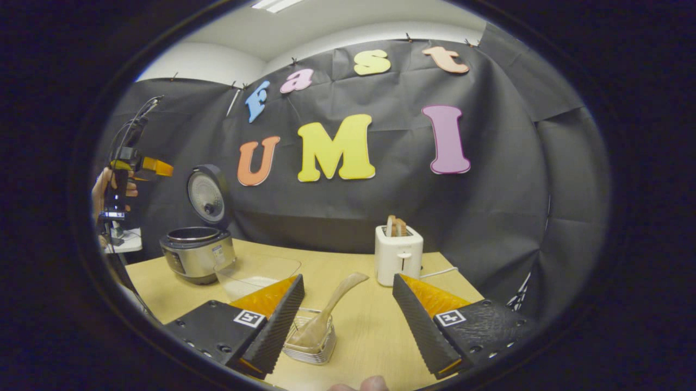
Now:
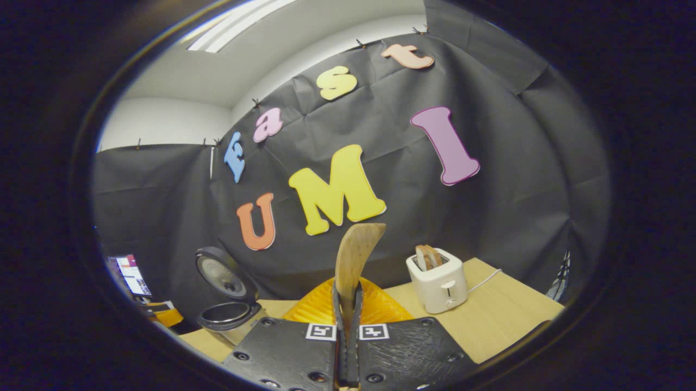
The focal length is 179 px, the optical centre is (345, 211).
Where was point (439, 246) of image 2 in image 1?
[410, 225]
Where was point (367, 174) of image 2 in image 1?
[368, 141]
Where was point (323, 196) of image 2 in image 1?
[324, 149]
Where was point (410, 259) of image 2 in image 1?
[379, 227]
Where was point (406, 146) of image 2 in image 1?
[411, 129]
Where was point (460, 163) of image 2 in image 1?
[453, 158]
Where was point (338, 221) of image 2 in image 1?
[329, 175]
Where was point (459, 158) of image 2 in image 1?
[454, 154]
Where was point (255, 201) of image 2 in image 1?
[261, 141]
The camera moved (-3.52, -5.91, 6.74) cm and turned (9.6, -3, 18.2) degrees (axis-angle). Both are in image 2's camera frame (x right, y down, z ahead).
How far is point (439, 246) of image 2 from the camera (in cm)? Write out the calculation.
Match in image 1: (410, 225)
Lens distortion: too large to triangulate
Depth ~ 52.9 cm
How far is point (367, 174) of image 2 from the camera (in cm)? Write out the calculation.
Match in image 1: (368, 141)
Lens distortion: too large to triangulate
Depth ~ 58.2 cm
